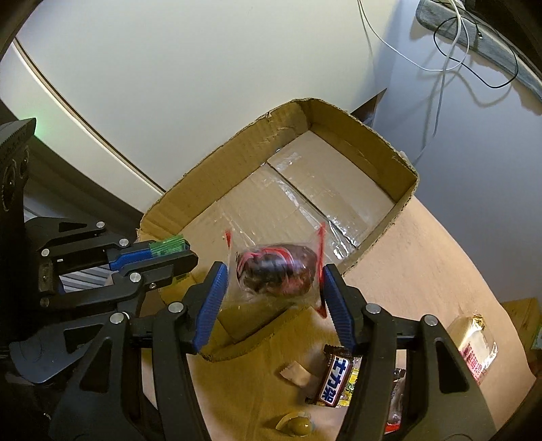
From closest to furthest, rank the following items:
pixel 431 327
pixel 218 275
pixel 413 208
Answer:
pixel 431 327, pixel 218 275, pixel 413 208

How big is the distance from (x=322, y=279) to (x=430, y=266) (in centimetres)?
16.9

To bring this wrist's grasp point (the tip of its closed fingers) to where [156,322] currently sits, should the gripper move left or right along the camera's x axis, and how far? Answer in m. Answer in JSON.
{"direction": "left", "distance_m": 0.044}

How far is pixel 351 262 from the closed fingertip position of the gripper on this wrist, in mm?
70

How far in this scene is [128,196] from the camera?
0.703 ft

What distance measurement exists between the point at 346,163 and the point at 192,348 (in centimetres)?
24.4

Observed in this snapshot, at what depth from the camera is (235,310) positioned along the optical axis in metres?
0.20

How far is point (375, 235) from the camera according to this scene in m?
0.17

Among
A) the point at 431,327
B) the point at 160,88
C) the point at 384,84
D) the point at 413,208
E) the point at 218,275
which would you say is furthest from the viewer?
the point at 384,84

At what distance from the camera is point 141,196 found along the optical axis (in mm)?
231

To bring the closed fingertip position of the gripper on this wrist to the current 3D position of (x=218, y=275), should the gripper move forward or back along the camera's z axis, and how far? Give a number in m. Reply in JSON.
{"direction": "back", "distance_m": 0.027}

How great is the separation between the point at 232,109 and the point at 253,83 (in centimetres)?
4.5

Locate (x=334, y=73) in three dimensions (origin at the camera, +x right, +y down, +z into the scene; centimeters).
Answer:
(11.5, -26.3, 30.6)

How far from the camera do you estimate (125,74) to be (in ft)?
0.40

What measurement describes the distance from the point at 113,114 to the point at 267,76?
19.7 cm

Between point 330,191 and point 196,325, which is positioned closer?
point 196,325

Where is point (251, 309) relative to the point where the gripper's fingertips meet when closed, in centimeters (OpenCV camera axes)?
(-2.2, 6.0, 7.1)

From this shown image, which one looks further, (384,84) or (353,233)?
(384,84)

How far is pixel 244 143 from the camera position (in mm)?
225

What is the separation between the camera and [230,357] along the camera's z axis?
0.450ft

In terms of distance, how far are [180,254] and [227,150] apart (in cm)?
13.3

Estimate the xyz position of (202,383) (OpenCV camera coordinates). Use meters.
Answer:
(-0.081, 0.195, 0.176)

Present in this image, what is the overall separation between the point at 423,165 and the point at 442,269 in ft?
1.76

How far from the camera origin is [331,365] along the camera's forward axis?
0.16 metres

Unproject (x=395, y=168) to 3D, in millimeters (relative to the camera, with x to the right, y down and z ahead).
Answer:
(124, -49, 180)

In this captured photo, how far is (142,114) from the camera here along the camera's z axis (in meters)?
0.17
